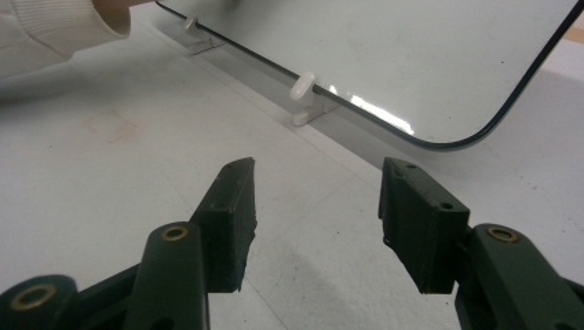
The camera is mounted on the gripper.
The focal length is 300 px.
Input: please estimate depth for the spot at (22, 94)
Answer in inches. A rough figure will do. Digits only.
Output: 11
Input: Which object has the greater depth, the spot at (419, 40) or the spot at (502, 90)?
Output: spot at (419, 40)
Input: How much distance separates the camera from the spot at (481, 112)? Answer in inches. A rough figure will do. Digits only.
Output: 6
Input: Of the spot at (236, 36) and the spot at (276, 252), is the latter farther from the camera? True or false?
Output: False
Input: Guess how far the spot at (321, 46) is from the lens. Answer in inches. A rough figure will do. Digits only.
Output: 9
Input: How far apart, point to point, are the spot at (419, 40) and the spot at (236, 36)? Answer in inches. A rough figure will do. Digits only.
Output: 6
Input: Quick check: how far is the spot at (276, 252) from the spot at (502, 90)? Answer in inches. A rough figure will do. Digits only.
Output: 6
